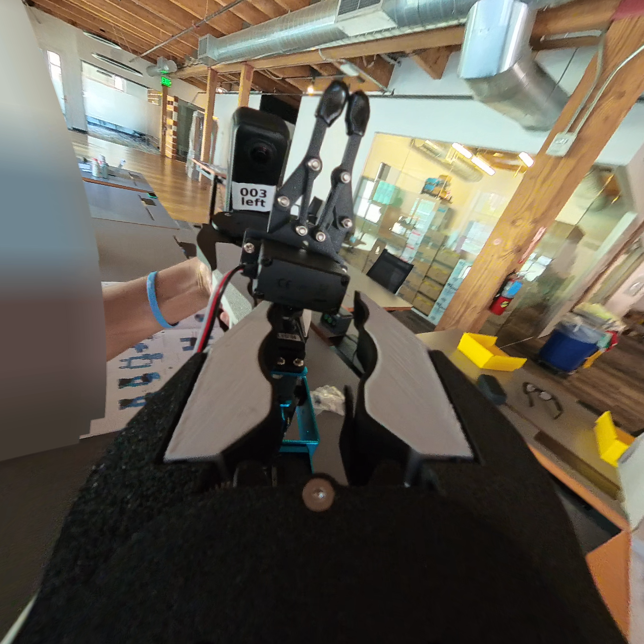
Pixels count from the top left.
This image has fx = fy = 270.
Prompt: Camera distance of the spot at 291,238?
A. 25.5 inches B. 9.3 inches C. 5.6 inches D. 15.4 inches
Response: C.

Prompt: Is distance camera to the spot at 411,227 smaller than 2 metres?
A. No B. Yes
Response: A.

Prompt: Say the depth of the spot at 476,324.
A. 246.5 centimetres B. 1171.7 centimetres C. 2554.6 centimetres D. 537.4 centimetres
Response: A.

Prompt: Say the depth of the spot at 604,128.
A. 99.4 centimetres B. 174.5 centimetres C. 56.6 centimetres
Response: B.

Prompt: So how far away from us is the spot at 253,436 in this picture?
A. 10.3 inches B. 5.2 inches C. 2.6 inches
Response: C.

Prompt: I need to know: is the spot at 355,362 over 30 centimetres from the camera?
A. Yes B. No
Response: A.

